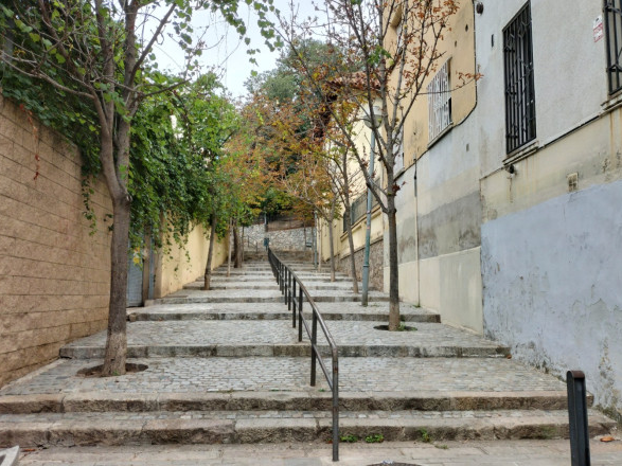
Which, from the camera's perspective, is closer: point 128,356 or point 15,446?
point 15,446

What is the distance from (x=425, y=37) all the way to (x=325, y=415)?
8378mm

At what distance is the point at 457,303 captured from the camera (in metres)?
8.53

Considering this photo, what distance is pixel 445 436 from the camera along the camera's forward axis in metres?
4.45

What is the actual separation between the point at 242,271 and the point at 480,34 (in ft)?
46.3

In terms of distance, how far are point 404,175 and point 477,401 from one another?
25.7 feet

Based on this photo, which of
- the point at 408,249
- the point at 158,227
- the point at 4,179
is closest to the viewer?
the point at 4,179

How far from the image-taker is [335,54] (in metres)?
9.35

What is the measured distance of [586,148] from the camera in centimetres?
499

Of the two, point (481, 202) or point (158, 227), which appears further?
point (158, 227)

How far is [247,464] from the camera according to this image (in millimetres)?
3894

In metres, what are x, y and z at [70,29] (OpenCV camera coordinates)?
(-2.54, -2.16, 5.46)

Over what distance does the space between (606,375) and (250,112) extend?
13.9 m

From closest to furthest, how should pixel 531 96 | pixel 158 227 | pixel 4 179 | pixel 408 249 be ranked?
pixel 4 179, pixel 531 96, pixel 158 227, pixel 408 249

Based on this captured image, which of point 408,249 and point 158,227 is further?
point 408,249

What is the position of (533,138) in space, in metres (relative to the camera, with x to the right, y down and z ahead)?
(2.70, -1.15, 6.19)

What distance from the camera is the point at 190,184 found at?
468 inches

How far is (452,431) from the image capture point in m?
4.46

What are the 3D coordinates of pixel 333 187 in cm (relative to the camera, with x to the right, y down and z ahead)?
(74, -150, 1704)

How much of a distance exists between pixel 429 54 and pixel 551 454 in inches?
322

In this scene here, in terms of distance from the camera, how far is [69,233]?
21.6ft

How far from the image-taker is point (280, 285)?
12.7m

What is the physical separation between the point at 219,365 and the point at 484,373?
3.08 metres
